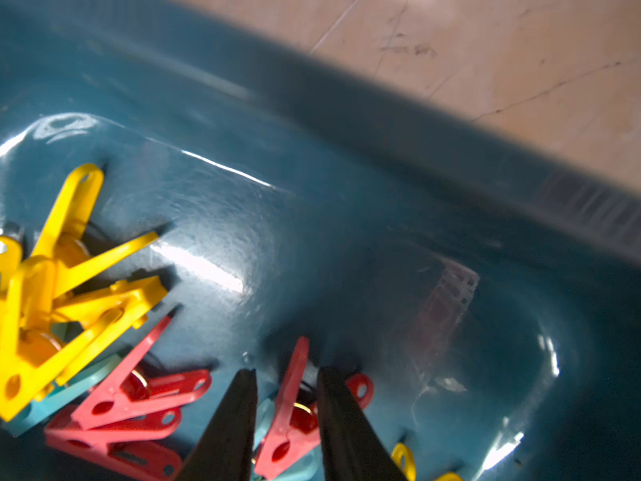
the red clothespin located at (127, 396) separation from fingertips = 5.9 centimetres.
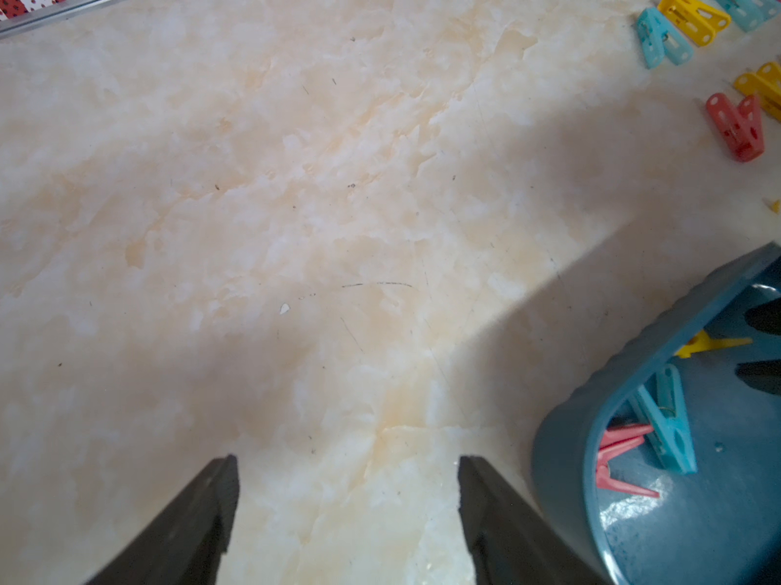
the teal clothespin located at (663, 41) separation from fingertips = 41.3 centimetres.
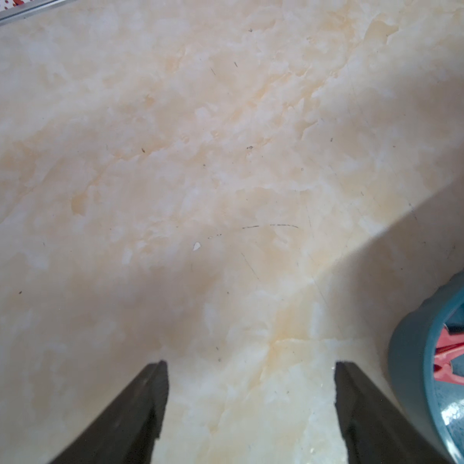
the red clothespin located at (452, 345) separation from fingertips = 17.3 centimetres.
